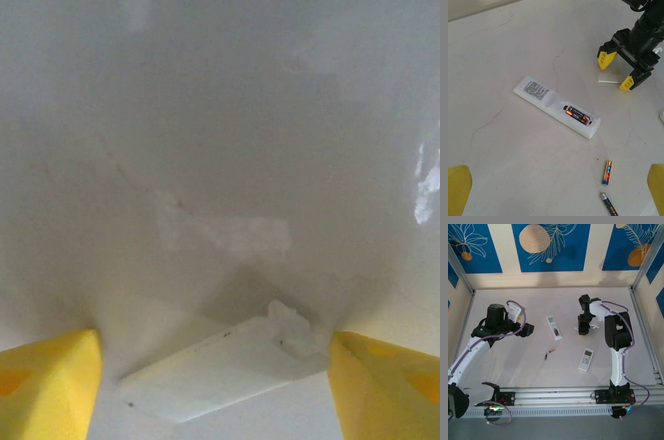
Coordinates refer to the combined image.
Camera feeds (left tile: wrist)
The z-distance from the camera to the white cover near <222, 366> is 0.090 metres.
